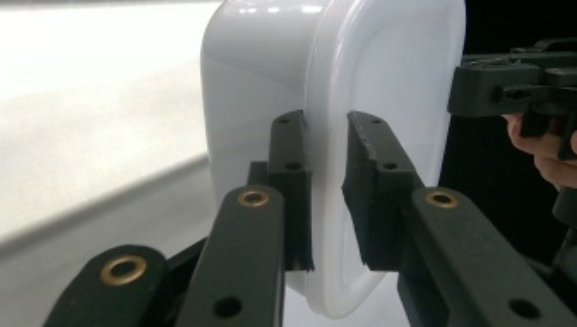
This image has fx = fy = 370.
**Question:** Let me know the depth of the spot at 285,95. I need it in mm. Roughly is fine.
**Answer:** It's about 130 mm away.

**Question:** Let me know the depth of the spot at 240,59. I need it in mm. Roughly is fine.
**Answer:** It's about 136 mm away.

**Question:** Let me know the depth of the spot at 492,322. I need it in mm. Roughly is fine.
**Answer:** It's about 48 mm away.

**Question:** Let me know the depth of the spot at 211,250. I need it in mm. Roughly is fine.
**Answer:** It's about 62 mm away.

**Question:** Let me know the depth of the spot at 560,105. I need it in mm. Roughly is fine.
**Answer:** It's about 167 mm away.

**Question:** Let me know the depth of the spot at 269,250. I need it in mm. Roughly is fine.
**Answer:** It's about 62 mm away.

